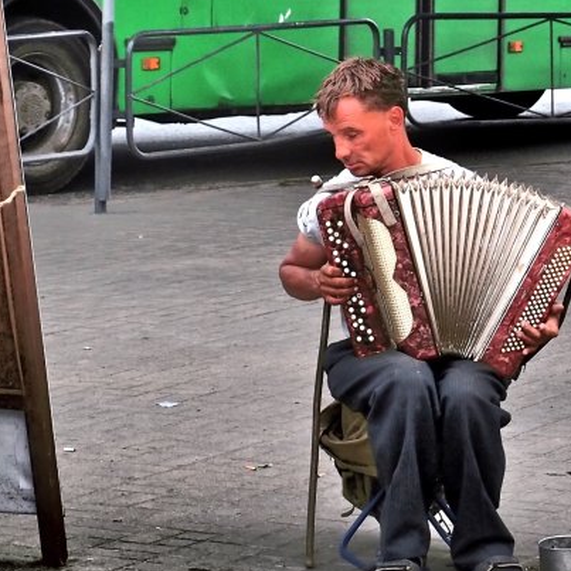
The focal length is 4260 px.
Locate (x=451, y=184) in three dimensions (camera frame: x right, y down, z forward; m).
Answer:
(0.41, -0.25, 10.65)

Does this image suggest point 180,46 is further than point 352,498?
Yes

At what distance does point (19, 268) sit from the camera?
10968mm

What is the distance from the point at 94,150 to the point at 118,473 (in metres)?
12.8

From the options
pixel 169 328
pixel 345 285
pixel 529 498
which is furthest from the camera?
pixel 169 328

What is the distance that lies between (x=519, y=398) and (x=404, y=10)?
1389 centimetres

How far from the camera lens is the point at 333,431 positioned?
11.4 meters

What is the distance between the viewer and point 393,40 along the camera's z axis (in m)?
28.3

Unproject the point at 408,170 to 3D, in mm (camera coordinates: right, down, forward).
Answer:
(315, -294, 10896)

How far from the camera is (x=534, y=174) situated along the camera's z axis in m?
26.5

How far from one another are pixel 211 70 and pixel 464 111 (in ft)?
15.3

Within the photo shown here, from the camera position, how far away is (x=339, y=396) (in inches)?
431

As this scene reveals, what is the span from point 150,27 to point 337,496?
13814 millimetres

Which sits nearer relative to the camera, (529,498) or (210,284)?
(529,498)

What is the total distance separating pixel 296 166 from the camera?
92.3 ft

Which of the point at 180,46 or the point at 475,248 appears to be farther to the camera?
the point at 180,46

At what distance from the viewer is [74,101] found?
2578 cm

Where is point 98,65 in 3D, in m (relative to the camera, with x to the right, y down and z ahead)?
(-1.06, -1.25, 24.19)

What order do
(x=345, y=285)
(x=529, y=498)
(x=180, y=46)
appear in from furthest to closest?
(x=180, y=46), (x=529, y=498), (x=345, y=285)

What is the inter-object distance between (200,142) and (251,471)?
15.1 m

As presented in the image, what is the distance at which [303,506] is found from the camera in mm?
12382

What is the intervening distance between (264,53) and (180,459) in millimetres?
13799

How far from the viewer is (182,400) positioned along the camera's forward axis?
1497 cm
